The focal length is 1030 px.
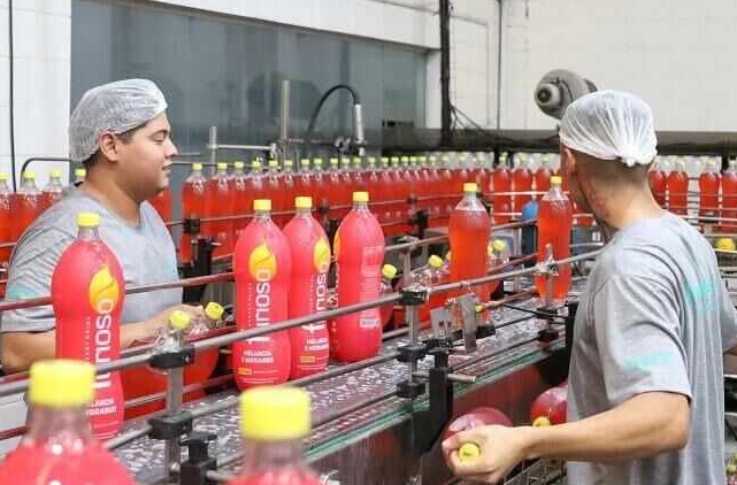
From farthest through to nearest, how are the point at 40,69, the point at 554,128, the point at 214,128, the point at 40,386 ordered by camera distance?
the point at 554,128
the point at 214,128
the point at 40,69
the point at 40,386

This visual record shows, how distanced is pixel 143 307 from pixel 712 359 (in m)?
1.10

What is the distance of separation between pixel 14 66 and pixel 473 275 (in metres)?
2.47

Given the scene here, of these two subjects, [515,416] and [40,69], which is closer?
[515,416]

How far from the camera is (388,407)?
5.84ft

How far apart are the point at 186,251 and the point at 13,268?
1.78 metres

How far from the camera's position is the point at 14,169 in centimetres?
407

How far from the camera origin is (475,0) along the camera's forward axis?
25.1 ft

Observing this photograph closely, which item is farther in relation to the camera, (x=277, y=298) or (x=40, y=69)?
(x=40, y=69)

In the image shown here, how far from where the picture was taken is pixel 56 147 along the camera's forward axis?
4.27 m

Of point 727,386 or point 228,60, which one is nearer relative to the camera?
point 727,386

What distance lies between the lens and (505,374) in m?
2.17

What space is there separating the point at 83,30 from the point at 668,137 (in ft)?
11.9

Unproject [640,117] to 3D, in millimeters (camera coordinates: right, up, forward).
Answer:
(438, 200, 1656)

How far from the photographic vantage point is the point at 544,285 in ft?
8.65

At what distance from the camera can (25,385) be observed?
1.02m

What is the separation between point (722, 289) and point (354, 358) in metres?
0.67

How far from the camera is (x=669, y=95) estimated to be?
285 inches

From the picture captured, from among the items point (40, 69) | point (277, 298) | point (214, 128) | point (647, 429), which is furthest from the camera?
point (214, 128)

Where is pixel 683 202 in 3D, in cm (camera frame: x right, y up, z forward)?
(171, 22, 560)

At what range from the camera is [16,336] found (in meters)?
1.87

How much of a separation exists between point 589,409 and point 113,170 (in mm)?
1122

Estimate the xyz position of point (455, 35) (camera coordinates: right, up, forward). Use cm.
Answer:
(64, 151, 749)
